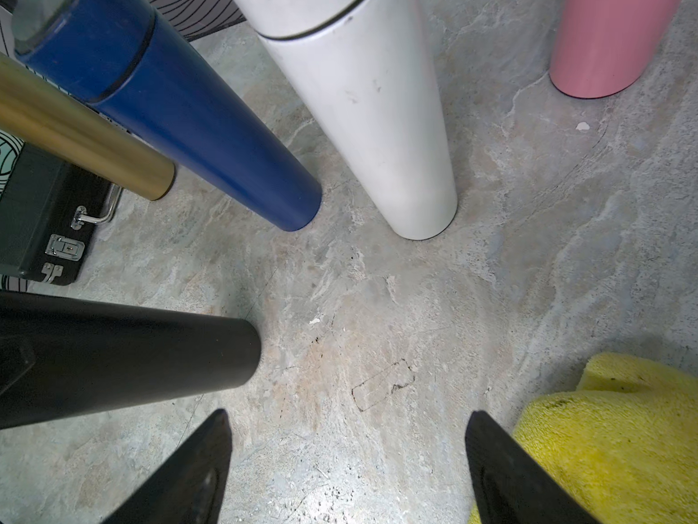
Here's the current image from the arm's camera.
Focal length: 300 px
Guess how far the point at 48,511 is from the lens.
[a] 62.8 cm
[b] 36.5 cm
b
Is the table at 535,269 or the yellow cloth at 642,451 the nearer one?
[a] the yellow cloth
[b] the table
a
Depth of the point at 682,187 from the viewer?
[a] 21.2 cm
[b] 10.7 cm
a
